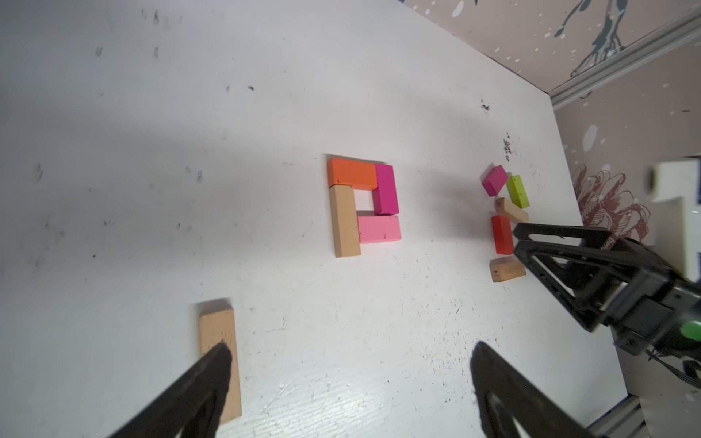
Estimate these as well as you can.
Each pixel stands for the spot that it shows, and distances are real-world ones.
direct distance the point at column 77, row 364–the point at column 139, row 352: 1.3 inches
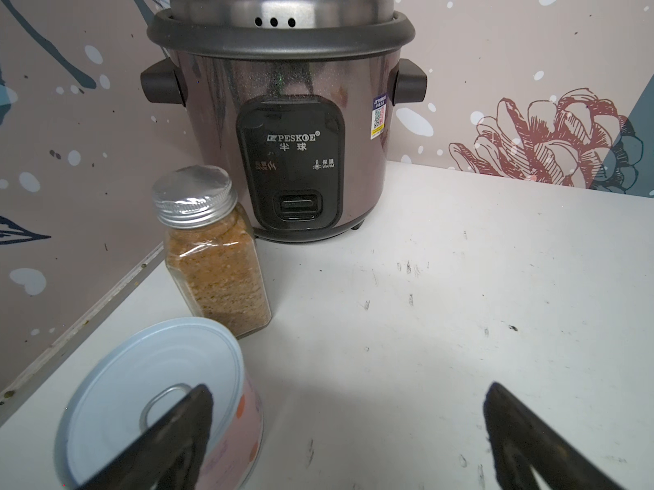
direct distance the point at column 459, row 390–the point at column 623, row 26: 17.2 inches
